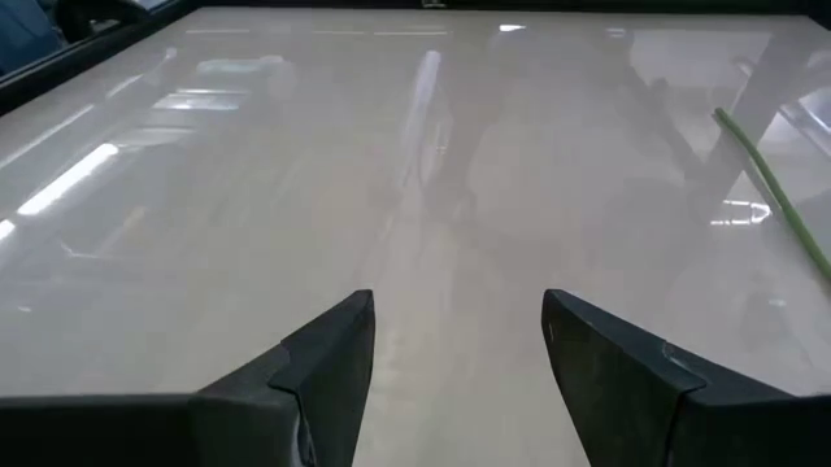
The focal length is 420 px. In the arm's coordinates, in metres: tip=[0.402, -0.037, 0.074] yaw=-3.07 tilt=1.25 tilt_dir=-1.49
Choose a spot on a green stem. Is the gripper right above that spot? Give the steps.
Green stem: at (779, 196)
Going straight down, the gripper lands at: (450, 439)
Offset right in the picture ≈ 0.196 m
Offset up in the picture ≈ 0.130 m
Picture right, in the arm's axes = (cos(yaw), sin(yaw)) = (cos(-3.07), sin(-3.07)) = (-0.997, -0.072)
Picture up, in the arm's axes = (-sin(yaw), cos(yaw)) = (0.072, -0.997)
Move = offset right · picture right + offset up · picture up = 0.196 · (-0.997, -0.072) + 0.130 · (0.072, -0.997) = (-0.186, -0.144) m
Target = tip + move = (0.402, -0.037) + (-0.186, -0.144) = (0.216, -0.181) m
Length of the move = √((-0.186)² + (-0.144)²) = 0.235 m
Lined up (within 0.02 m)? 0.235 ≥ 0.02, so no
